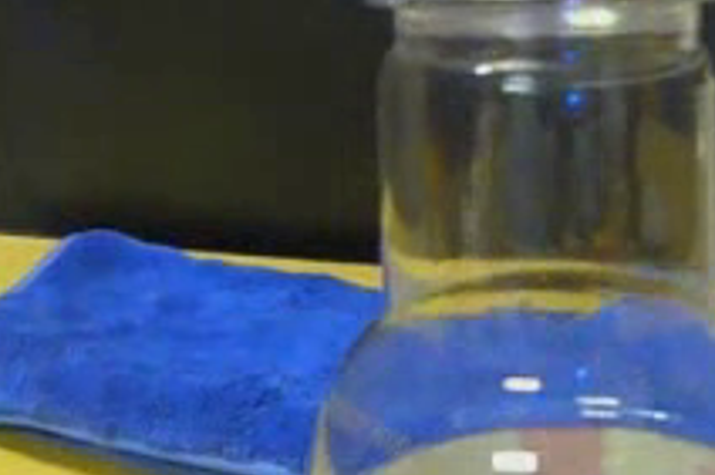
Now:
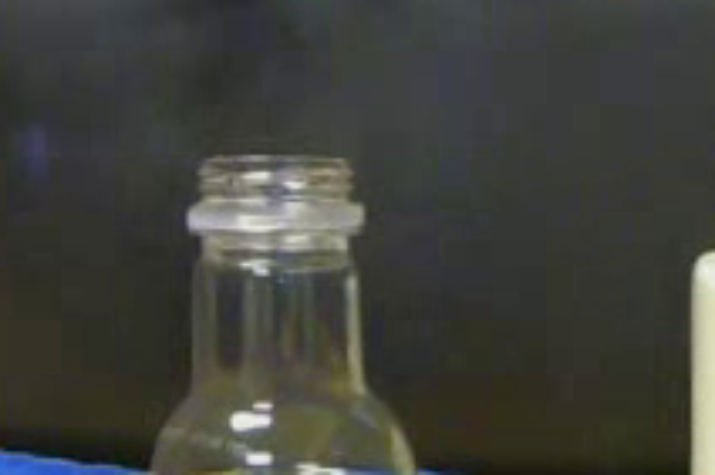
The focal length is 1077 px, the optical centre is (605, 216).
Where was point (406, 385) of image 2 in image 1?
hidden
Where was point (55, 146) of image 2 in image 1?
out of view
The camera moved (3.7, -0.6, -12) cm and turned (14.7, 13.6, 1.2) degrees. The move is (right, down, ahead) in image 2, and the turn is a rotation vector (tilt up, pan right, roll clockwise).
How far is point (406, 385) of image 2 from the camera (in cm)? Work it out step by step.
In image 1: hidden, so can't triangulate
Estimated depth ≈ 62.1 cm
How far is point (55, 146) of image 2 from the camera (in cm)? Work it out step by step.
In image 1: out of view, so can't triangulate
Estimated depth ≈ 61.3 cm
